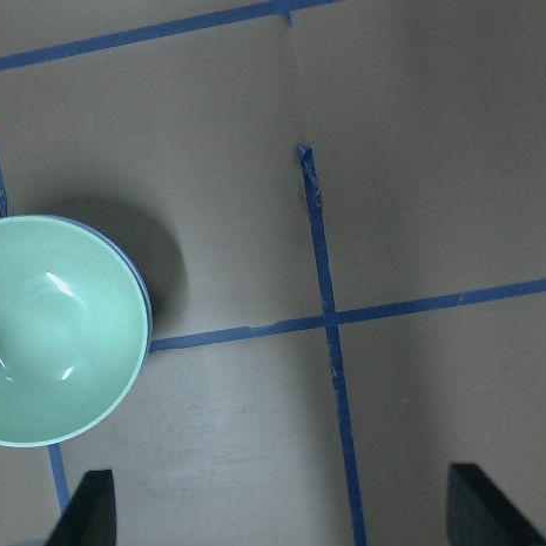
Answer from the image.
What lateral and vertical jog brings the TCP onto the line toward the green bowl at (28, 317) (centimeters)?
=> Lining up the fingers on the green bowl at (28, 317) means moving them 17.4 cm left and 0.1 cm up.
